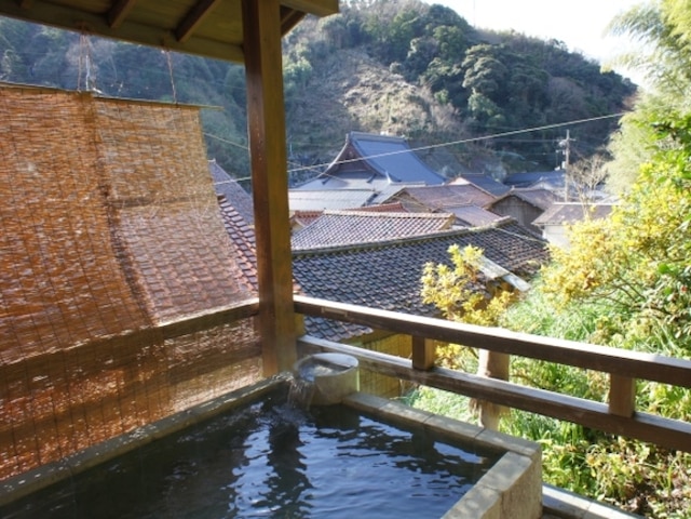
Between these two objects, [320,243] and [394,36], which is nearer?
[320,243]

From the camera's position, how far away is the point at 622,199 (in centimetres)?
377

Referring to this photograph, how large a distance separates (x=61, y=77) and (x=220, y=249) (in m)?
19.6

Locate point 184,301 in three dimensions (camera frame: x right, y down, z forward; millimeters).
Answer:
(-777, 200, 2428)

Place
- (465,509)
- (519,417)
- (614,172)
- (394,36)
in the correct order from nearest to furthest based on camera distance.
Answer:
(465,509), (519,417), (614,172), (394,36)

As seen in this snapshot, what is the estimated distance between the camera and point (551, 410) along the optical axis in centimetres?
189

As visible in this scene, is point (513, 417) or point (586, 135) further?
point (586, 135)

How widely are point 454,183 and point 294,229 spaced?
1048 centimetres

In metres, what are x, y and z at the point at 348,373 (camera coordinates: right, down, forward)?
(0.01, 0.53, 2.35)

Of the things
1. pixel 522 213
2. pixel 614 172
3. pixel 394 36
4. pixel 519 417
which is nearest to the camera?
pixel 519 417

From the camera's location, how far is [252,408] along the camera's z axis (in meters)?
2.35

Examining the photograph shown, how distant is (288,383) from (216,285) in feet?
2.02

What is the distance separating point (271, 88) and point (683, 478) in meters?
2.53

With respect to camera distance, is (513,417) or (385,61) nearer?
(513,417)

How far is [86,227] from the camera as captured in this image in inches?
85.6

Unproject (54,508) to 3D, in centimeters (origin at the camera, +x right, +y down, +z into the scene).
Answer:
(-96, 83, 167)

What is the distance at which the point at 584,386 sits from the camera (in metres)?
2.87

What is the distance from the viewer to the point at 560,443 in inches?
100.0

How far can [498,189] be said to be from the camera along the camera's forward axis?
27.1 metres

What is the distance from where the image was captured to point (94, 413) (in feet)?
6.93

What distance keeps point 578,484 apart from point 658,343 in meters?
0.95

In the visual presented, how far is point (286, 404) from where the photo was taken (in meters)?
2.40

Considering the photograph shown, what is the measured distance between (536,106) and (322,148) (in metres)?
13.4
